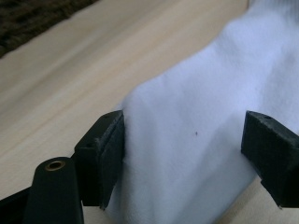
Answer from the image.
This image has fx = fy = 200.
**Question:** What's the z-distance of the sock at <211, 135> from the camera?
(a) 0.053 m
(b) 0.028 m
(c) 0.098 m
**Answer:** c

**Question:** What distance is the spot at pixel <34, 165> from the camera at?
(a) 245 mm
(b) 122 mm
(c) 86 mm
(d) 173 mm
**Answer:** b

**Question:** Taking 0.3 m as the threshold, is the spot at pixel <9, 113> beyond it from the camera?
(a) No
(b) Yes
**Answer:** a

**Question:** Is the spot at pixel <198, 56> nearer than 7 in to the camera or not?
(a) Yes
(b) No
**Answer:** a

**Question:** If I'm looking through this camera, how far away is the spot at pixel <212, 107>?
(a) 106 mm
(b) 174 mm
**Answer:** a

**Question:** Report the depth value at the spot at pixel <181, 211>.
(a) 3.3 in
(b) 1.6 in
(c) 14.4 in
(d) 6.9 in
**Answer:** a

